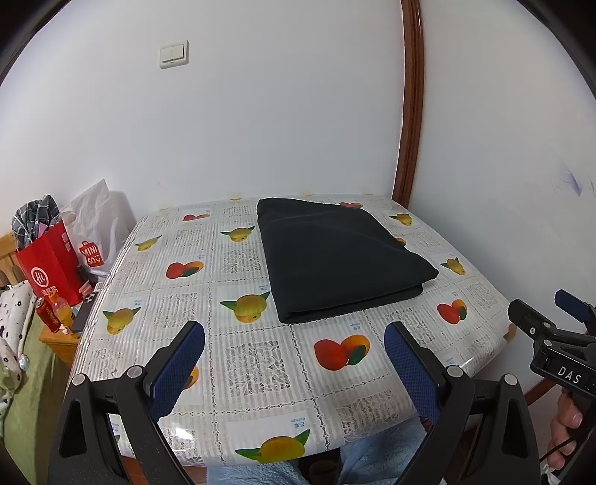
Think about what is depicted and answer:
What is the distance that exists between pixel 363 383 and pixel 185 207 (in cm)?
68.1

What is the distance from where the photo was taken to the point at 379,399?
0.757 ft

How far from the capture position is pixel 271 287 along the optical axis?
346mm

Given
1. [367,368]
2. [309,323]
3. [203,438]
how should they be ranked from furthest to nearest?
1. [309,323]
2. [367,368]
3. [203,438]

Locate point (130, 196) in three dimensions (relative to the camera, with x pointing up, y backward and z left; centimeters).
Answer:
(21.0, -59.9, 54.5)

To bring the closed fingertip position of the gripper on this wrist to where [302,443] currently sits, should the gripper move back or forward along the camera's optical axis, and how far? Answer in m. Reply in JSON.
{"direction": "forward", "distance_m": 0.060}

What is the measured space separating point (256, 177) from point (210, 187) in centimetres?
14.9

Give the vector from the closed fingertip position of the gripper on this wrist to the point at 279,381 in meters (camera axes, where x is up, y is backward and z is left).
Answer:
(-0.116, -0.124, 0.019)

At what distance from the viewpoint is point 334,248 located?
0.387m

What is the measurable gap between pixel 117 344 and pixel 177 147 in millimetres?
565

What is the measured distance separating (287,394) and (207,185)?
63.8cm

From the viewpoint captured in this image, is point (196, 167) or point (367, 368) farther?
point (196, 167)

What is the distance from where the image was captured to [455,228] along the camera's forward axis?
0.592 m

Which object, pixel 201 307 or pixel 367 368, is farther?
pixel 201 307

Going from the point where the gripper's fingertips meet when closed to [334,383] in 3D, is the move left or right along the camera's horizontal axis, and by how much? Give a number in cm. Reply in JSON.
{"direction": "right", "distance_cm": 5.0}

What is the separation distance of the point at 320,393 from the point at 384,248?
266 millimetres

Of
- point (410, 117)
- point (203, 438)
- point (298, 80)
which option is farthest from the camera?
point (410, 117)

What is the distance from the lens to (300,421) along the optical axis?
21.2 cm

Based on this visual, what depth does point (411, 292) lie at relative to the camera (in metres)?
0.363

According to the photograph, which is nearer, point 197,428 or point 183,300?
point 197,428

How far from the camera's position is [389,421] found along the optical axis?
0.680ft

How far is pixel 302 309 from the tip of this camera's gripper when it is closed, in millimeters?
180

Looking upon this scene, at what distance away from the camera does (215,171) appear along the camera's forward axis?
0.645 metres

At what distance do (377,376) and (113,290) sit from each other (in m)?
0.501

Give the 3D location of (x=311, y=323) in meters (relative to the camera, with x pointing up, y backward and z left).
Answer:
(-0.095, -0.331, -0.025)

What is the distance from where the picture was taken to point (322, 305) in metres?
0.313

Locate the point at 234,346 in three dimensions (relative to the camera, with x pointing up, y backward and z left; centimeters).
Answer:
(-11.9, -29.3, 8.3)
